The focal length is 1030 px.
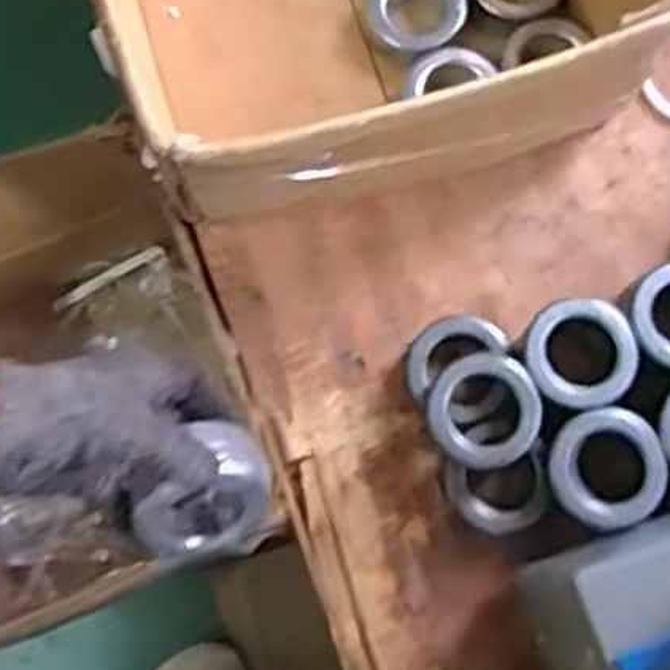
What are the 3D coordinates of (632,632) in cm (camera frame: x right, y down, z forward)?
(13.8, 13.6, 49.0)

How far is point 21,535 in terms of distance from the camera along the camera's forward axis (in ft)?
3.043

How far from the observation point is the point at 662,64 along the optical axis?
0.755 metres

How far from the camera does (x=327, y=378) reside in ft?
2.302

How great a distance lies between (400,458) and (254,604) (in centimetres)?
67.4

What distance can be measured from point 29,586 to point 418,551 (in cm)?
40.3

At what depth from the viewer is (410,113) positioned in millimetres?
549

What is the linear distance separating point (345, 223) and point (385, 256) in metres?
0.035

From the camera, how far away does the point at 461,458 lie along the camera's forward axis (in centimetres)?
61.8

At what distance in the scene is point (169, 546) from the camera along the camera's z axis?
0.550 metres

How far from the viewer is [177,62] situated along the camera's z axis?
0.731 metres

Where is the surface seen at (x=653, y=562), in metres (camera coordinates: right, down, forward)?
(0.151, 0.106, 0.499)

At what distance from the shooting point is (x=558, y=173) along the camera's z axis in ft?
2.349

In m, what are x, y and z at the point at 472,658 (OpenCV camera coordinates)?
(0.085, 0.198, 0.659)

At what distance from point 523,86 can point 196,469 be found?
0.268 metres

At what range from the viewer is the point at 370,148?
1.901 ft
